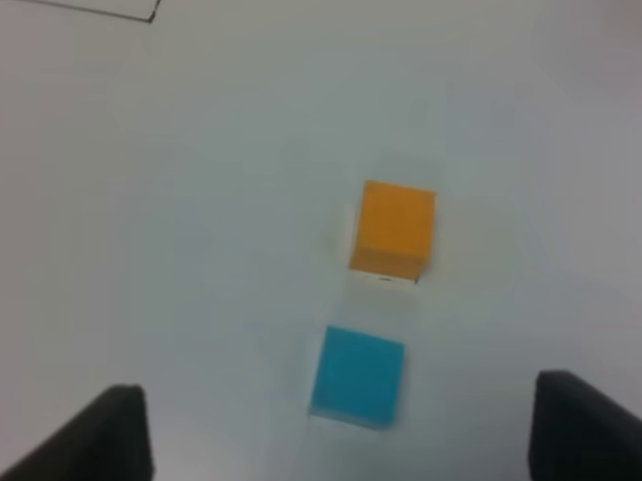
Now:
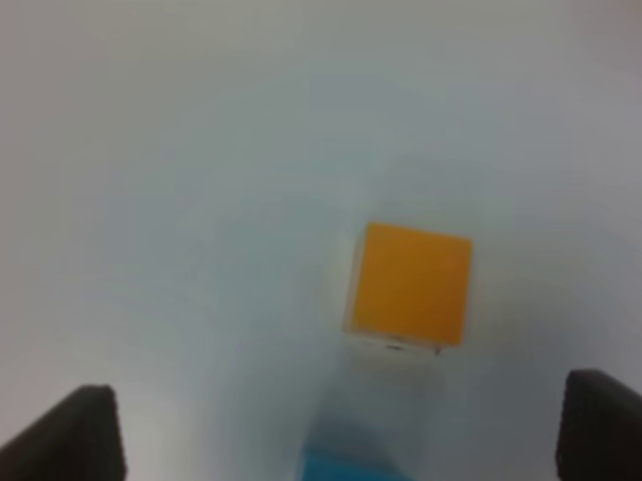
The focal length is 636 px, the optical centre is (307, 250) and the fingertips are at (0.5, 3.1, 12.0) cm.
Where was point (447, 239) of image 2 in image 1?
[419, 191]
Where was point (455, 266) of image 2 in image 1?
[424, 208]
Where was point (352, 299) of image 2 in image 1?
[355, 234]
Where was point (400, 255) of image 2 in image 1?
[387, 201]
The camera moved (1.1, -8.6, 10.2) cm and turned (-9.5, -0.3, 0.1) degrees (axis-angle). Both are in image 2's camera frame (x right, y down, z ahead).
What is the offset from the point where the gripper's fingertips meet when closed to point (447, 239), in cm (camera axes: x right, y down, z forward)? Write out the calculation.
In image 1: (419, 191)
Lens distortion: small
Without the rotation = (419, 191) rotated by (9.5, 0.3, -0.1) degrees = (426, 82)
Disparity in y = 82 − 239 = -157 px
Pixels from centre = 82 − 250 = -168 px
Depth = (focal length × move down − pixels from centre × move ahead) / disparity = (636 × (-8.6) − (-168) × 10.2) / (-157) = (-5469.6 − (-1713.6)) / (-157) = -3756 / (-157) = 23.9 cm
Right of the camera = (x − centre x) × depth / focal length = (447 − 307) × 23.9 / 636 = 5.3 cm
Down from the camera = (y − centre y) × depth / focal length = (239 − 250) × 23.9 / 636 = -0.4 cm
Offset = (right, down, depth) − fingertips = (5.3, -0.4, 23.9) − (0.5, 3.1, 12.0) = (4.8, -3.5, 11.9) cm
Between the fingers? no
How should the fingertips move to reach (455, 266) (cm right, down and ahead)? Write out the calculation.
In image 1: (424, 208)
Lens distortion: small
Without the rotation = (424, 208) rotated by (9.5, 0.3, -0.1) degrees = (430, 100)
Disparity in y = 100 − 266 = -166 px
Pixels from centre = 100 − 250 = -150 px
Depth = (focal length × move down − pixels from centre × move ahead) / disparity = (636 × (-8.6) − (-150) × 10.2) / (-166) = (-5469.6 − (-1530)) / (-166) = -3939.6 / (-166) = 23.7 cm
Right of the camera = (x − centre x) × depth / focal length = (455 − 307) × 23.7 / 636 = 5.5 cm
Down from the camera = (y − centre y) × depth / focal length = (266 − 250) × 23.7 / 636 = 0.6 cm
Offset = (right, down, depth) − fingertips = (5.5, 0.6, 23.7) − (0.5, 3.1, 12.0) = (5.0, -2.5, 11.7) cm
Between the fingers? no
